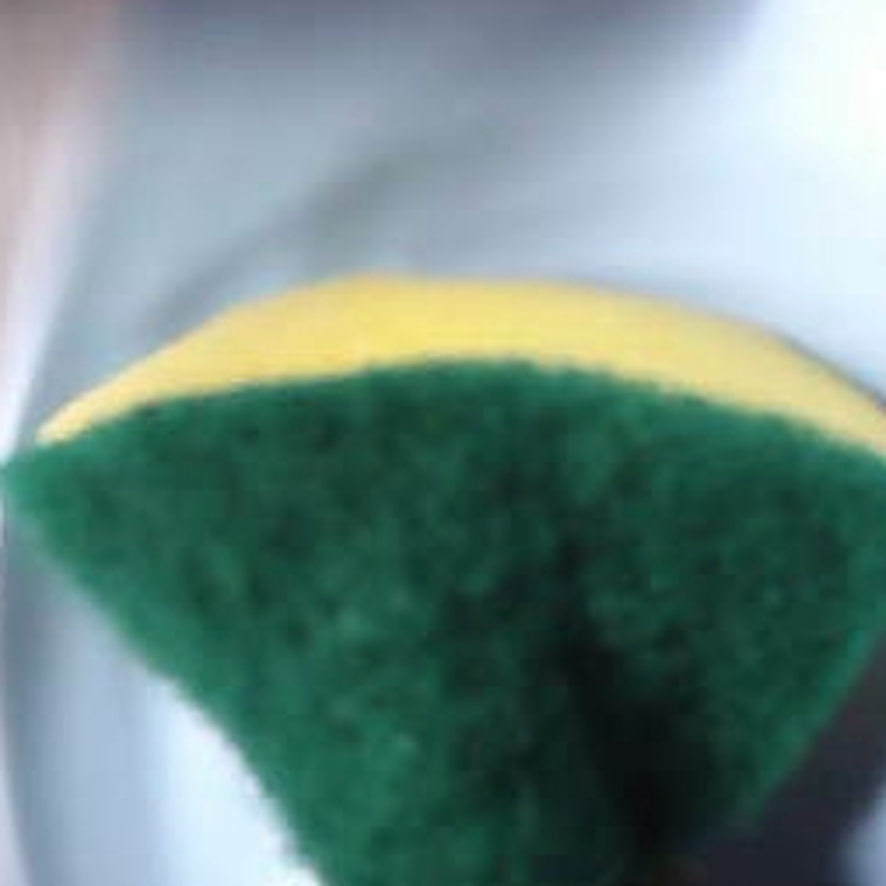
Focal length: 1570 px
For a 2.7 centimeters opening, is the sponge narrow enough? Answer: No
